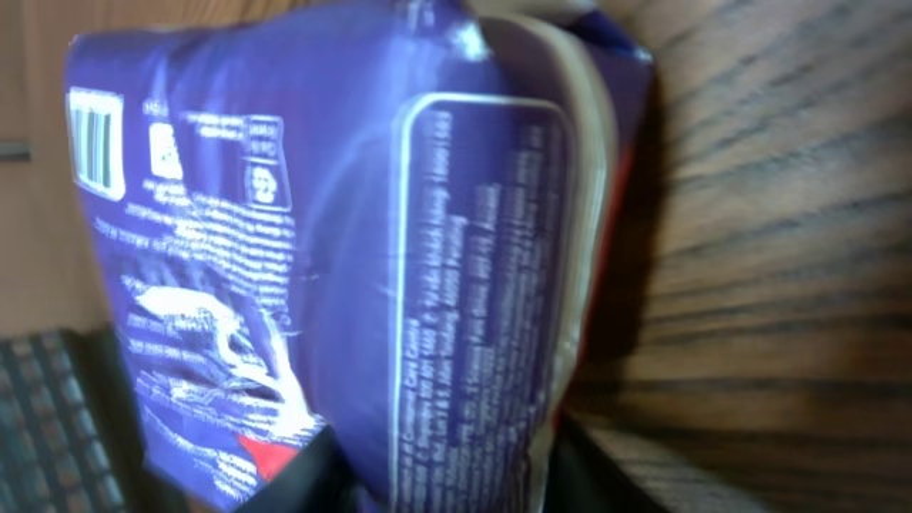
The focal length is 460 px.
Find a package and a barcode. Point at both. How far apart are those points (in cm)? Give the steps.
Package: pixel (352, 157), depth ~ 5.4 cm
Barcode: pixel (96, 106), depth ~ 8.7 cm
Difference in the image plane ~ 5.8 cm
Depth difference = 8.7 - 5.4 = 3.3 cm
Total distance = sqrt(difference in the image plane**2 + depth difference**2) = sqrt(5.8**2 + 3.3**2) = 6.7 cm
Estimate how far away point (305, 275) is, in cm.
6.5
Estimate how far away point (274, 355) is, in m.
0.08
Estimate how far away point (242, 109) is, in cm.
6.5
